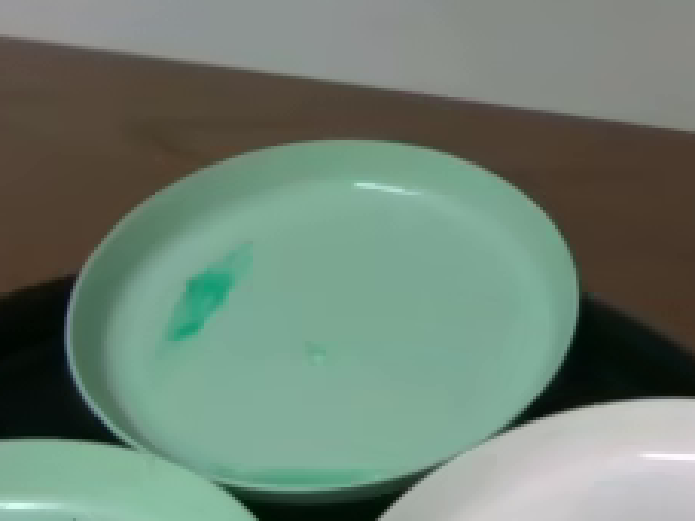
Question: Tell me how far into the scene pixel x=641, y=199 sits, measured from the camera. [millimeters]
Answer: 509 mm from the camera.

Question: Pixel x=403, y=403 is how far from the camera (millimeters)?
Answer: Somewhere near 355 mm.

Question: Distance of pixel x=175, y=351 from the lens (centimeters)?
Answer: Looks like 38.3 cm.

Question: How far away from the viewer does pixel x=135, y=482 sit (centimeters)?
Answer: About 32.0 cm from the camera.

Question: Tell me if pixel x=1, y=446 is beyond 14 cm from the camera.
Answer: Yes

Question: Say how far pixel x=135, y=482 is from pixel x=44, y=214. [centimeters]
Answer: It's about 23.8 cm.

